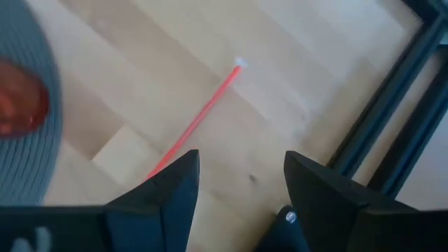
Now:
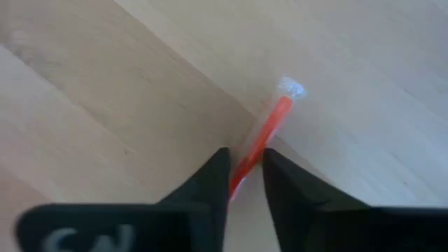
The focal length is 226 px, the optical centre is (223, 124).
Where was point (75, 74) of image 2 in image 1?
[160, 55]
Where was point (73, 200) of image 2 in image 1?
[154, 110]
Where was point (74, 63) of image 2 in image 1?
[160, 51]
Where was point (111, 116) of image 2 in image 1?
[174, 73]
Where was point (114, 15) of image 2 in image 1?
[178, 33]
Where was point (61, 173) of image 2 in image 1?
[150, 98]
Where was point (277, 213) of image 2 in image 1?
on the gripper
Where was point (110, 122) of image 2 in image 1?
[174, 76]
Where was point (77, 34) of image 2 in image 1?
[162, 40]
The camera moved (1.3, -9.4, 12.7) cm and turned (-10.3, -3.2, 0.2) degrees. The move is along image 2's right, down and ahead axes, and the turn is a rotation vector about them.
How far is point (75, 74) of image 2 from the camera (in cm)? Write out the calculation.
Same point in image 1: (160, 55)
Lens distortion: small
With the camera's turn undone = (160, 55) rotated by (10.3, 3.2, -0.2) degrees = (169, 9)
Disparity in x = 169 - 75 = 94 px
Pixels from centre = 169 - 223 = -54 px
Depth = (focal length * move right - pixels from centre * move ahead) / disparity = (226 * 1.3 - (-54) * 12.7) / 94 = (293.8 - (-685.8)) / 94 = 979.6 / 94 = 10.4 cm
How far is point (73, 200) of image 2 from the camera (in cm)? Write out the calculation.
Same point in image 1: (154, 110)
Lens distortion: small
With the camera's turn undone = (154, 110) rotated by (10.3, 3.2, -0.2) degrees = (166, 69)
Disparity in y = 69 - 200 = -131 px
Pixels from centre = 69 - 124 = -55 px
Depth = (focal length * move down - pixels from centre * move ahead) / disparity = (226 * (-9.4) - (-55) * 12.7) / (-131) = (-2124.4 - (-698.5)) / (-131) = -1425.9 / (-131) = 10.9 cm
